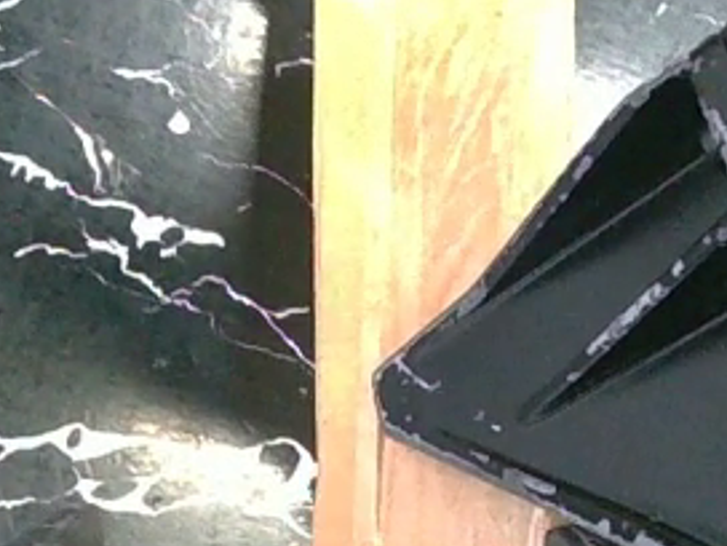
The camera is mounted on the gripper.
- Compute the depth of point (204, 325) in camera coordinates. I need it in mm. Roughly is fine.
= 310
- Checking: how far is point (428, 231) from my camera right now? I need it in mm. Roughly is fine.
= 187
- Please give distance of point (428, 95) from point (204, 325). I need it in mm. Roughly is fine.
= 136
